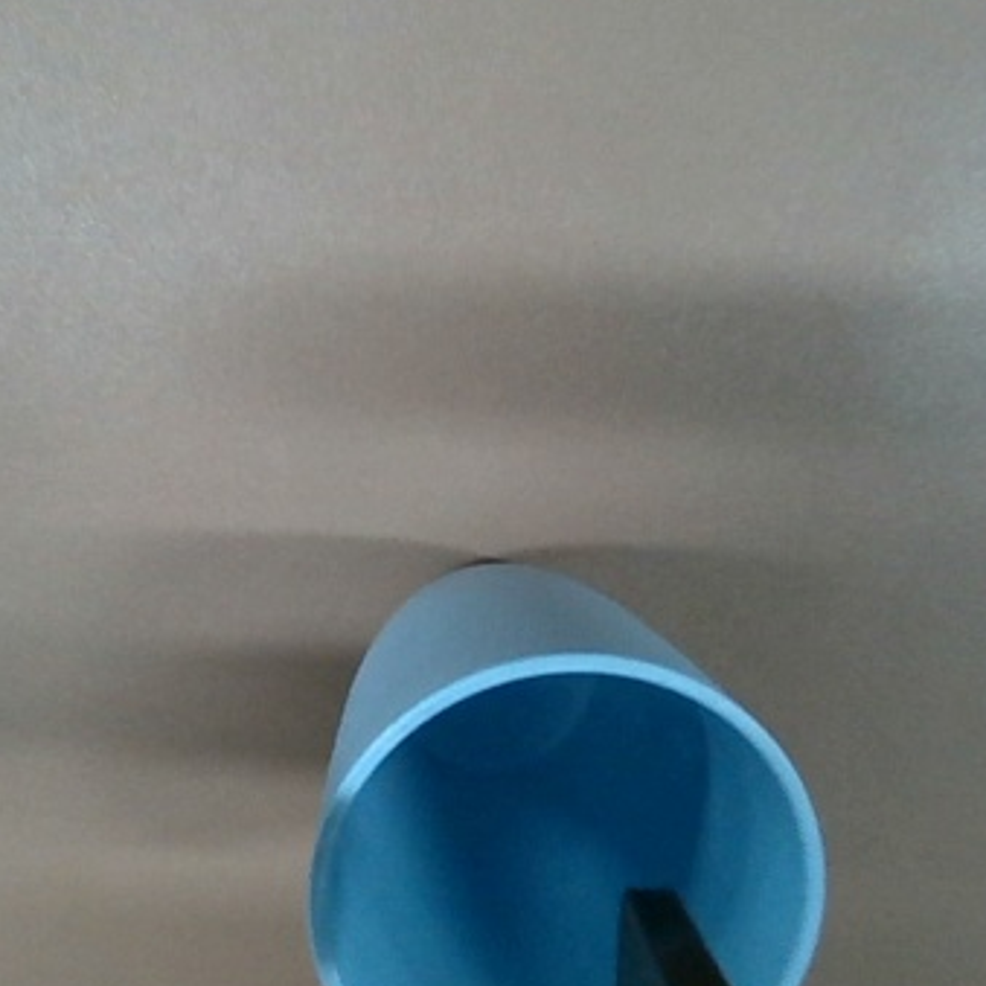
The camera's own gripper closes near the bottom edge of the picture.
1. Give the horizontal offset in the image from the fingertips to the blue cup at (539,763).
Right by 0.051 meters.
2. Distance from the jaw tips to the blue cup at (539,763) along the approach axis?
0.109 meters.
